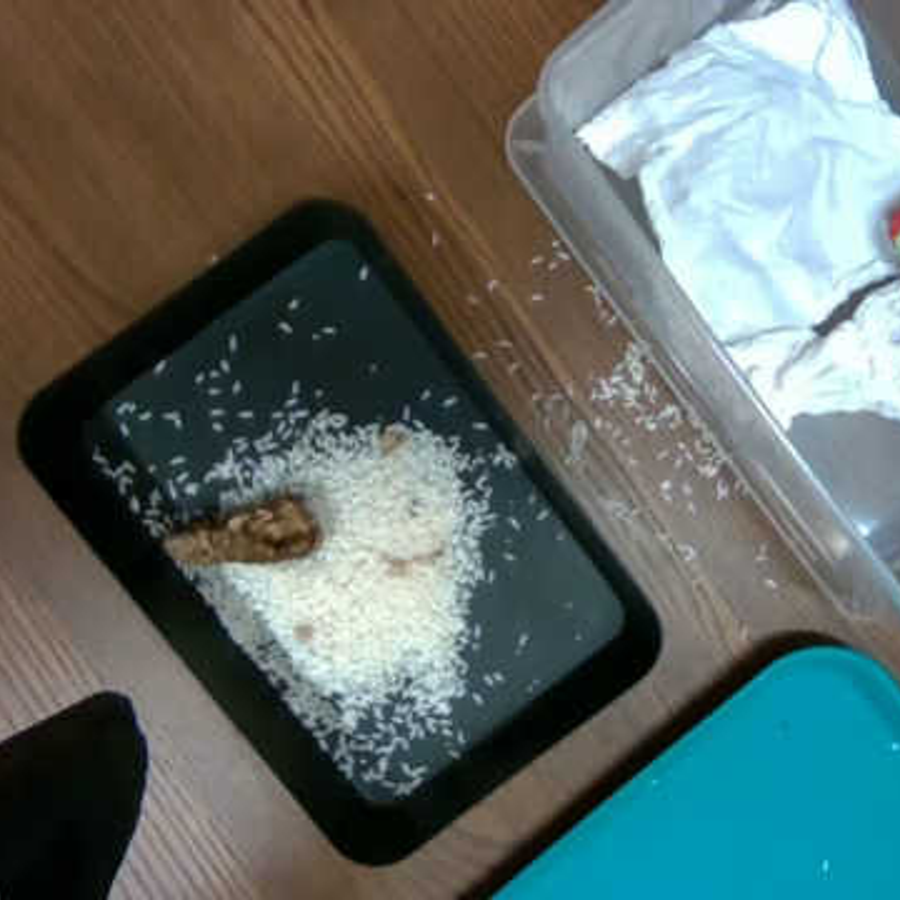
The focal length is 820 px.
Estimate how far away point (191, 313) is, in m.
0.389
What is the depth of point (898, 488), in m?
0.429
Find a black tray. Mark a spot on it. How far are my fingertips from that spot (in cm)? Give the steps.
Where the fingertips would meet: at (530, 741), depth ≈ 9.5 cm
Black tray: at (363, 353), depth ≈ 39.9 cm
Forward = object depth − fingertip depth = 39.9 − 9.5 = 30.4 cm
Right of the fingertips ≈ -8.5 cm
Down from the fingertips ≈ -8.3 cm
Distance = √(forward² + right² + down²) = √(30.4² + (-8.5)² + (-8.3)²) = 32.6 cm
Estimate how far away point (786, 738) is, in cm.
42.6
